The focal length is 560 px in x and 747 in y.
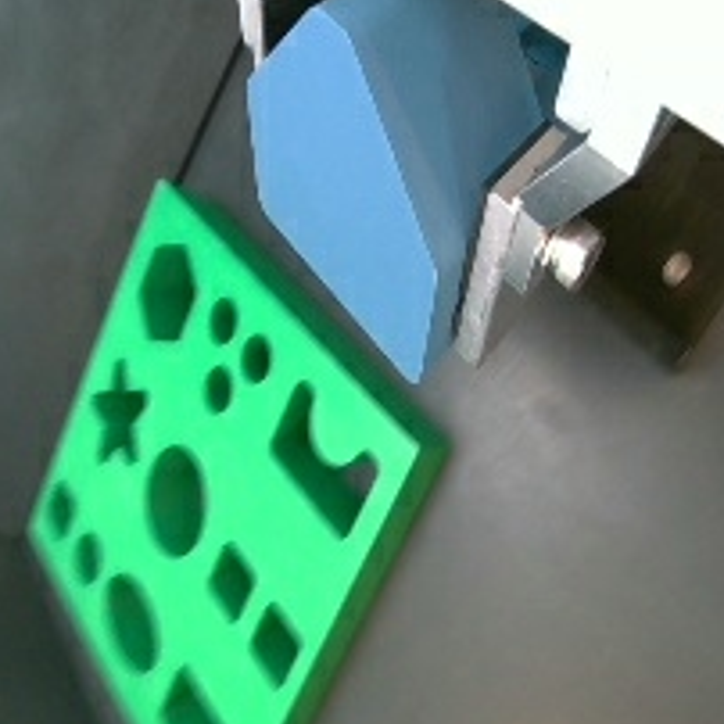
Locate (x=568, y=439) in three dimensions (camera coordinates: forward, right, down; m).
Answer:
(0.296, 0.107, 0.030)

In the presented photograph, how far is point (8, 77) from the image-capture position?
0.376 m

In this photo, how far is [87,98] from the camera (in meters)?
0.392

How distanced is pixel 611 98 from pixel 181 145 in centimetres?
38.4

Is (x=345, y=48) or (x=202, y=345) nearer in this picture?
(x=345, y=48)

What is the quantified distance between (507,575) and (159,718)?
227 mm

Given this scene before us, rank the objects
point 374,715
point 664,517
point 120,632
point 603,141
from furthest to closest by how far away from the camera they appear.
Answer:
point 120,632, point 374,715, point 664,517, point 603,141

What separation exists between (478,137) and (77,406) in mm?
370

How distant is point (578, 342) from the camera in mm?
295

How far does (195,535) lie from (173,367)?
9.0 cm

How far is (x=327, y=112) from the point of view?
123 millimetres

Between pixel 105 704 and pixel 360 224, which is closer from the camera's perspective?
pixel 360 224

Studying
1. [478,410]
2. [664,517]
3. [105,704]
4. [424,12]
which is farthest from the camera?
[105,704]

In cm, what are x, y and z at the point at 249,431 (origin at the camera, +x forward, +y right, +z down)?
(33.0, -6.7, 3.1)

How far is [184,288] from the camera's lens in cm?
41.0

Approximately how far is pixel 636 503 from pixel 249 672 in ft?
0.720

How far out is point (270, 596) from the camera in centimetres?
31.8

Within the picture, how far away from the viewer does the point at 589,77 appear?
0.300 ft

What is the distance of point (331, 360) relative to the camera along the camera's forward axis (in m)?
0.306

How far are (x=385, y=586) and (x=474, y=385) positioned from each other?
105 millimetres

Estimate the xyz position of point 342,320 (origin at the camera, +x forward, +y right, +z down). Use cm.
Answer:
(36.1, -1.3, -2.0)

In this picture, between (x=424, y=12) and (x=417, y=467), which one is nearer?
(x=424, y=12)

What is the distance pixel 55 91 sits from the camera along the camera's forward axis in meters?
0.386
